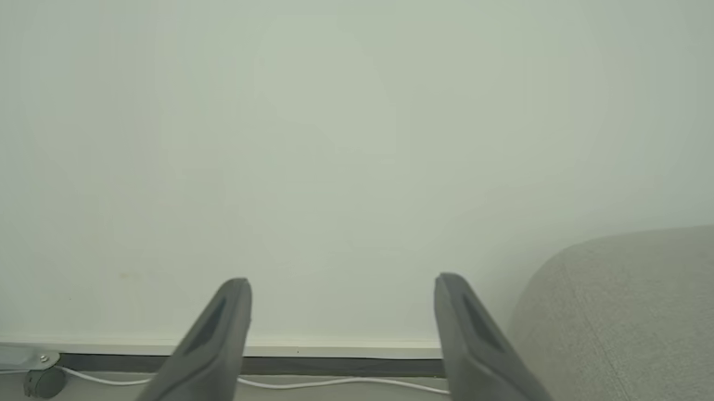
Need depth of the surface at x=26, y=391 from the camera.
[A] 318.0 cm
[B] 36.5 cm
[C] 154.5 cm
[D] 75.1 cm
D
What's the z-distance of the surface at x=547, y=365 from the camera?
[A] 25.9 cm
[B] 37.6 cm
B
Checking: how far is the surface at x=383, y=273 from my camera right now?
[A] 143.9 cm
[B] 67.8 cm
B
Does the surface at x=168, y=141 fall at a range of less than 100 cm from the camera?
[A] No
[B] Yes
B
